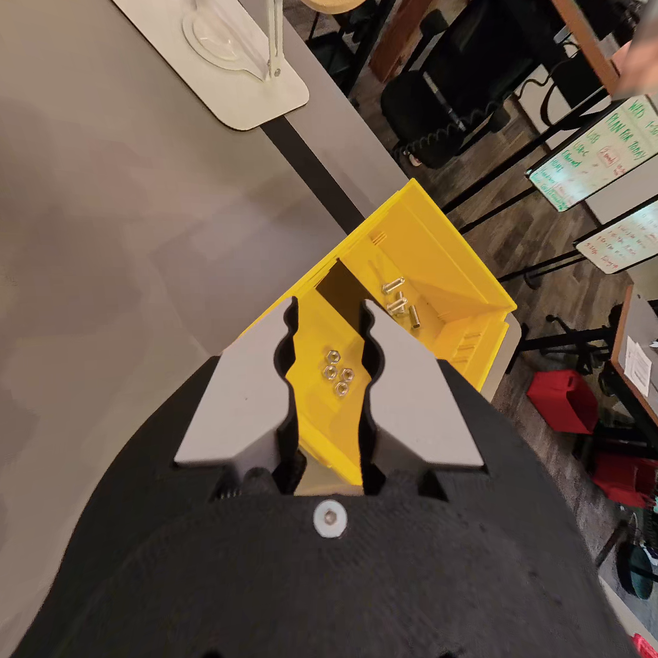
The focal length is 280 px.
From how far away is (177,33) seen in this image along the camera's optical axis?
1.133ft

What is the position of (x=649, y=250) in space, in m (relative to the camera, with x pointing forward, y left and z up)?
(1.092, -1.269, 0.313)

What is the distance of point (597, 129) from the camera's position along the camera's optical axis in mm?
908

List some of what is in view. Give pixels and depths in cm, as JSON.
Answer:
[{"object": "divided bin", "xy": [459, 256], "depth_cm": 35.5}, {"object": "desk", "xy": [124, 231], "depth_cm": 27.7}, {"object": "flat stand", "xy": [248, 78], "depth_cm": 37.7}]

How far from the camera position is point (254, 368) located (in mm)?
88

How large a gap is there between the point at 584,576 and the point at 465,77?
7.108ft

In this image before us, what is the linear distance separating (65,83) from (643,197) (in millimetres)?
4901

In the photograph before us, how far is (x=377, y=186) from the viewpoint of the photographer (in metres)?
0.445

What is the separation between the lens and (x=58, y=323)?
9.41 inches

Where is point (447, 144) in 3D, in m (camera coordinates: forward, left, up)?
(1.545, -0.663, 1.033)

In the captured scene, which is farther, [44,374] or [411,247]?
[411,247]

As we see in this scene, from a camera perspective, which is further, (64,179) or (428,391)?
(64,179)

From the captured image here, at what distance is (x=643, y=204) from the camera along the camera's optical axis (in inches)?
39.04

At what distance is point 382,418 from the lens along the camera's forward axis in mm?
73

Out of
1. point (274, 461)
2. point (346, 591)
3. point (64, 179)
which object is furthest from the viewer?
point (64, 179)

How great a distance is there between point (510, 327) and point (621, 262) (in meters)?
1.134

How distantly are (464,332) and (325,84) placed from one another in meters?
0.447

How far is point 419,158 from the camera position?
150.7 centimetres
